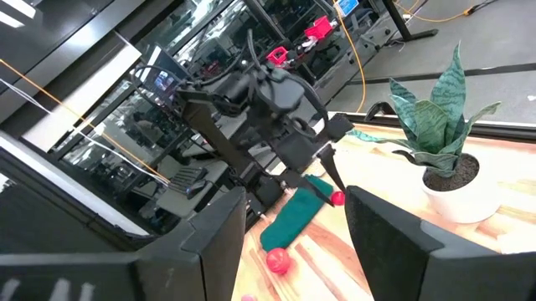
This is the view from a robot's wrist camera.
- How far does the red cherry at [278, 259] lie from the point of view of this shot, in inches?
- Close to 23.4 inches.
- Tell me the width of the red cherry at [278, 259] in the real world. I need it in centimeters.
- It measures about 5.0 centimeters.
